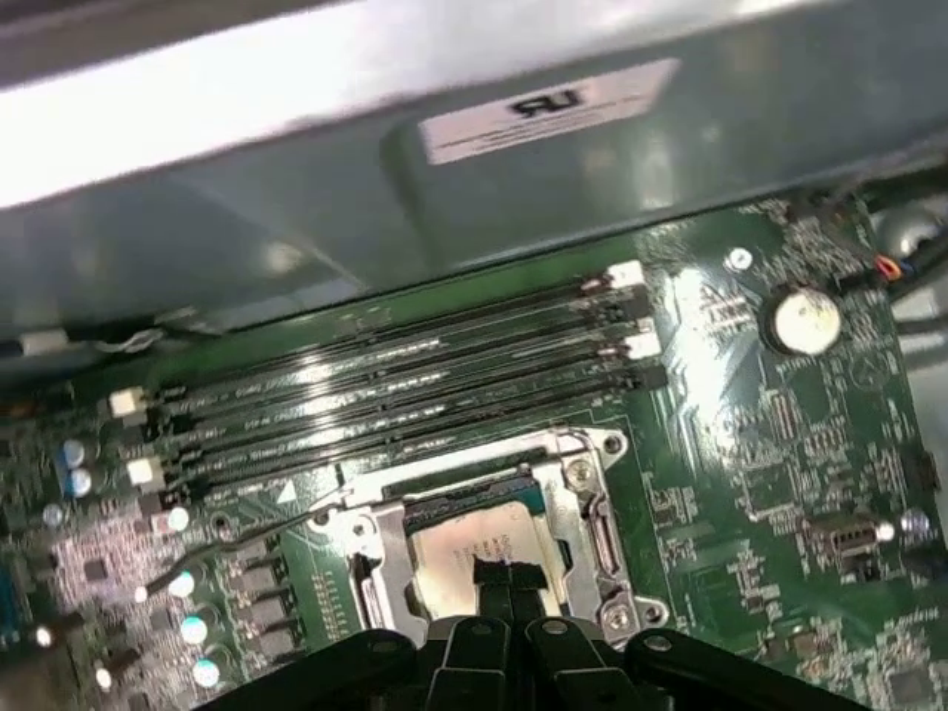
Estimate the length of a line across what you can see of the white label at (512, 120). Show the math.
True size ~ 3.2 cm
Endpoints: (424, 143), (667, 82)
Size in the image = sqrt((667 - 424)**2 + (143 - 82)**2) = 251 px
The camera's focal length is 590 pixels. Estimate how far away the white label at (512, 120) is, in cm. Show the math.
Distance from the camera = focal length * true size / size in the image = 590 * 3.2 / 251 = 7.5 cm
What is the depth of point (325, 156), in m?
0.071
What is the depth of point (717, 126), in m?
0.098
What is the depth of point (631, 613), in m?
0.183
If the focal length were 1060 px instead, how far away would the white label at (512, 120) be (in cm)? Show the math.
Distance from the camera = focal length * true size / size in the image = 1060 * 3.2 / 251 = 13.5 cm
